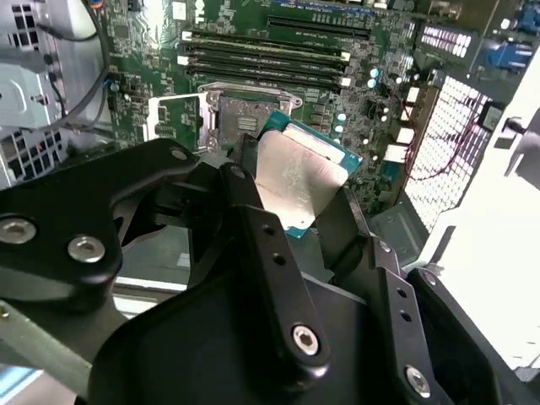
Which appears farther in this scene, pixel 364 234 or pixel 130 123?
pixel 130 123

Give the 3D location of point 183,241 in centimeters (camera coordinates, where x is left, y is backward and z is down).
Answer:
(8.2, -32.1, 4.0)

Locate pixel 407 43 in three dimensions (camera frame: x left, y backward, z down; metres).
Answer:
(-0.124, -0.297, -0.140)

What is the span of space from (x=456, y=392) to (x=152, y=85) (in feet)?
1.095

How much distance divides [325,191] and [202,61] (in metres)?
0.214

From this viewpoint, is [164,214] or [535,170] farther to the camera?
[535,170]

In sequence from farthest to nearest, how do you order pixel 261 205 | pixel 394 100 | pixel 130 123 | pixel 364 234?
1. pixel 130 123
2. pixel 394 100
3. pixel 364 234
4. pixel 261 205

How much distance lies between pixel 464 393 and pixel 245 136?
0.381 feet

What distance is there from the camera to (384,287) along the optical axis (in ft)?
0.314

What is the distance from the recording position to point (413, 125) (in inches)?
12.36

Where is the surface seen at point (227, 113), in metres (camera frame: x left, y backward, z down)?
(0.042, -0.335, -0.087)

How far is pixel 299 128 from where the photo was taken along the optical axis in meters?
0.143

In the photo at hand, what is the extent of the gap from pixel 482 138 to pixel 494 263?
32.8cm

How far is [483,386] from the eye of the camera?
82 mm

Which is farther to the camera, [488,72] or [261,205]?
[488,72]

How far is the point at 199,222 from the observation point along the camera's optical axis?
113 mm

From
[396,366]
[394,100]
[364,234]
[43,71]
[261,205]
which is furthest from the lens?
[394,100]

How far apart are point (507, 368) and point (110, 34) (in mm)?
359

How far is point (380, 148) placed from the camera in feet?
1.148

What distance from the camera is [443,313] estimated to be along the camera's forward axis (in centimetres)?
10.3

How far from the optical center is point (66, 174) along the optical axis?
79 mm

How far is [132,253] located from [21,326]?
249 mm

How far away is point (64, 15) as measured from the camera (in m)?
0.310
